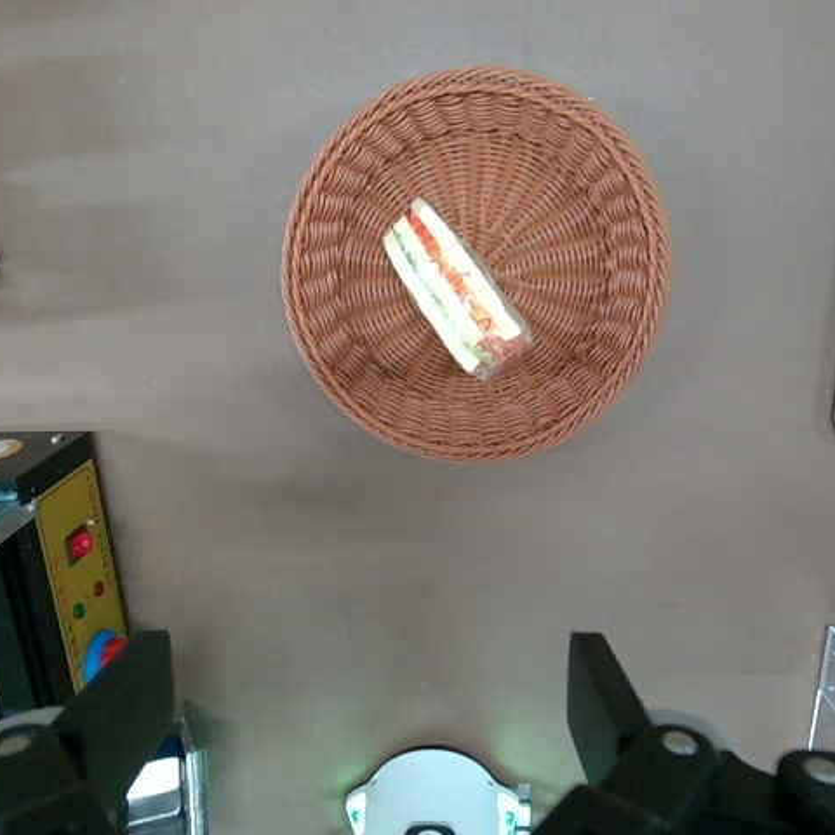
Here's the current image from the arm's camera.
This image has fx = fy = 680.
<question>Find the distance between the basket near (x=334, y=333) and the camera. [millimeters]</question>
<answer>555 mm</answer>
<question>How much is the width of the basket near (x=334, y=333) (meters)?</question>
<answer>0.290 m</answer>
